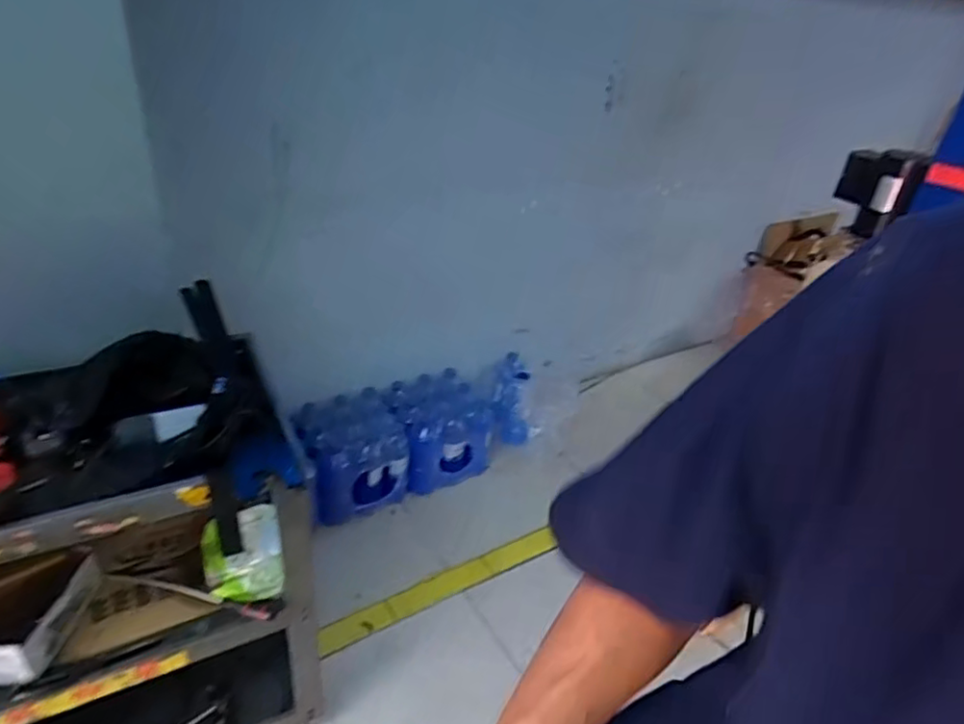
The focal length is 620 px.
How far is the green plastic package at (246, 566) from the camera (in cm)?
111.8
